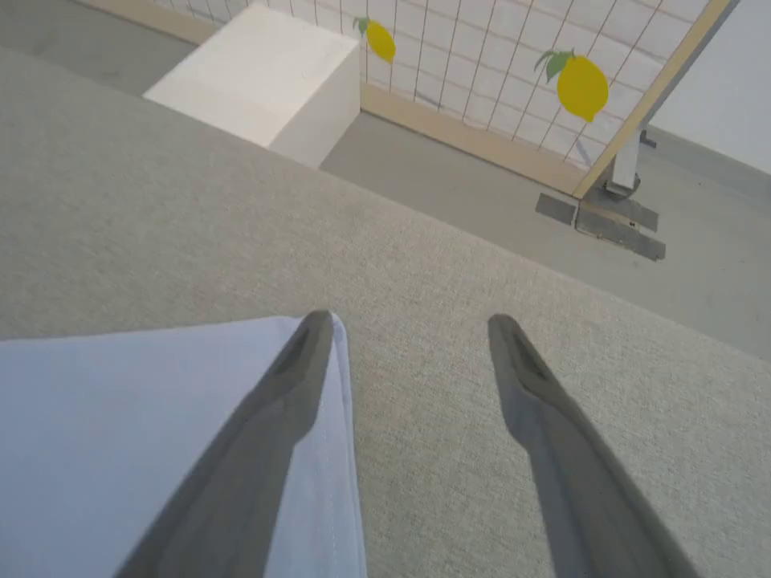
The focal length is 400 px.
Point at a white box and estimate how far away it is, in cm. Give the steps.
Location: (268, 79)
Opposite edges: (199, 47), (358, 114)
Size in pixels = sqrt((358 - 199)^2 + (114 - 47)^2) = 173 px
True size ≈ 28.9 cm
Distance = focal length * true size / size in pixels = 400 * 28.9 / 173 = 66.8 cm
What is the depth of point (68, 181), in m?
0.241
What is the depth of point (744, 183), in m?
0.777
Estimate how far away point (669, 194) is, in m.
0.782
